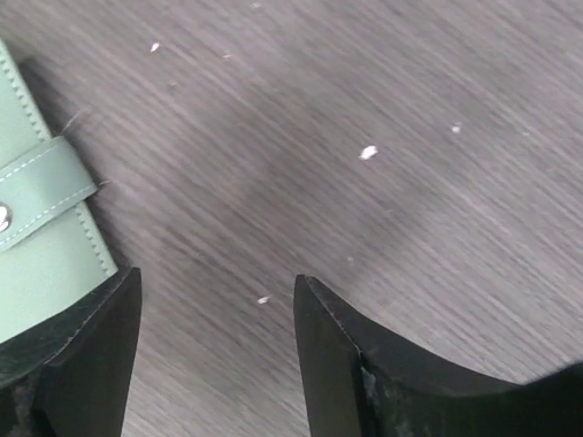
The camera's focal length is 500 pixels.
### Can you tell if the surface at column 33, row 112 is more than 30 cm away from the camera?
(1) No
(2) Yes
1

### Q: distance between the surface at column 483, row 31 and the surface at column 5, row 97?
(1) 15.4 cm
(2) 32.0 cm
1

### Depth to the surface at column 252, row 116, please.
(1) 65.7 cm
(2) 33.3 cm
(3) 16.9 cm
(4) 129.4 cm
3

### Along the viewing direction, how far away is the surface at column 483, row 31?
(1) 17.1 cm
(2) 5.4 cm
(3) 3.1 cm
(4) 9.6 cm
1

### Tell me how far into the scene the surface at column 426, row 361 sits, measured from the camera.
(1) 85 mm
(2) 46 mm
1

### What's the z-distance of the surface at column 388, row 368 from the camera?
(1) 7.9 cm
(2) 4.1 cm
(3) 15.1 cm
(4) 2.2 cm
1

